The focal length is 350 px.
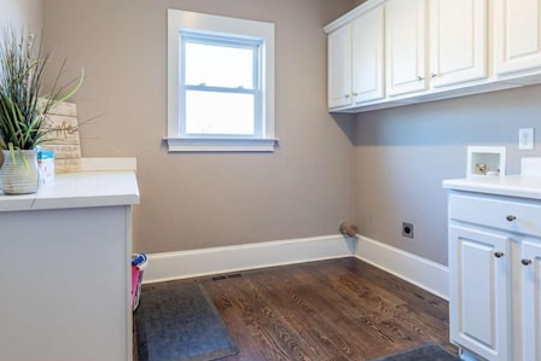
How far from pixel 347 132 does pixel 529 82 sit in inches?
65.0

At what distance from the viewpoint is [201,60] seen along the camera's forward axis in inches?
113

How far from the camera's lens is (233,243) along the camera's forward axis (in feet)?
9.91

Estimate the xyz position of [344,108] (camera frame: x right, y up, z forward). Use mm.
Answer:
(651, 644, 3045)

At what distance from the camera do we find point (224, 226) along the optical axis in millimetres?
2983

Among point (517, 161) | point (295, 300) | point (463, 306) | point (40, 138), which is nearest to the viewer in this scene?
point (40, 138)

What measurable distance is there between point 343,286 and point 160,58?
7.37 ft

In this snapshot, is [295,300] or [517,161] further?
[295,300]

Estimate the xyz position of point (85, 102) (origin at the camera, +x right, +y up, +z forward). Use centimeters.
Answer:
(-136, 58, 254)

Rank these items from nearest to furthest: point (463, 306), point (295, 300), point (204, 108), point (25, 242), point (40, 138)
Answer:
point (25, 242) < point (40, 138) < point (463, 306) < point (295, 300) < point (204, 108)

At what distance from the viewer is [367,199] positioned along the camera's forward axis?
3235 millimetres

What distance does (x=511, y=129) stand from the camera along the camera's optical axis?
202 centimetres

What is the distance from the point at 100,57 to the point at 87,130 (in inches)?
21.9

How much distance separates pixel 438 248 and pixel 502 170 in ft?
2.37

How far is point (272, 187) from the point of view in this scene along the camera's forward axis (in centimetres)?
312

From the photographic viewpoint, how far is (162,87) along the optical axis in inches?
107

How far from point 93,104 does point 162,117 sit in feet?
1.62

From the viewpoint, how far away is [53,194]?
117cm

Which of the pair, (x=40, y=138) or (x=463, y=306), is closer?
(x=40, y=138)

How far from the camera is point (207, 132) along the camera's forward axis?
2.94m

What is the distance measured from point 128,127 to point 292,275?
1.74m

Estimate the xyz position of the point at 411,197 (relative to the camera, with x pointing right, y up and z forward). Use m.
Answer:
(1.09, -0.12, 2.75)

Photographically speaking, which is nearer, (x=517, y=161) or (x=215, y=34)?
(x=517, y=161)
